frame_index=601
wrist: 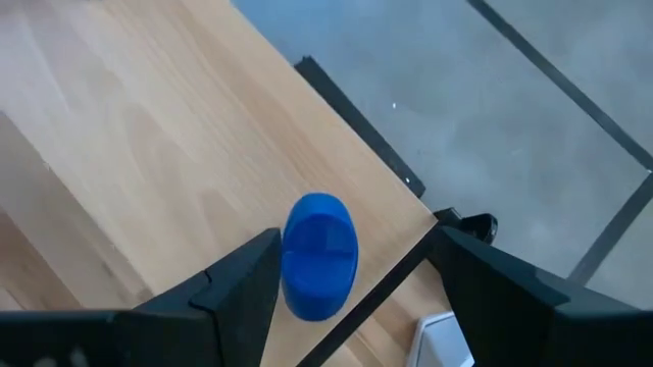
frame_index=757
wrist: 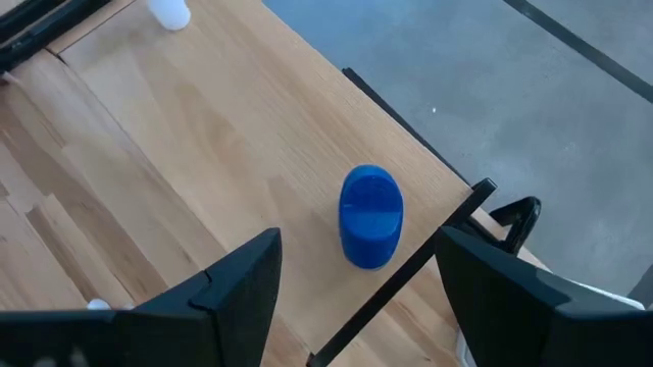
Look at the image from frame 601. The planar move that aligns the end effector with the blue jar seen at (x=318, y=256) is 0.018 m to the left and 0.036 m down.
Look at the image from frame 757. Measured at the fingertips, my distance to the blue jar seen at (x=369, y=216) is 0.095 m.
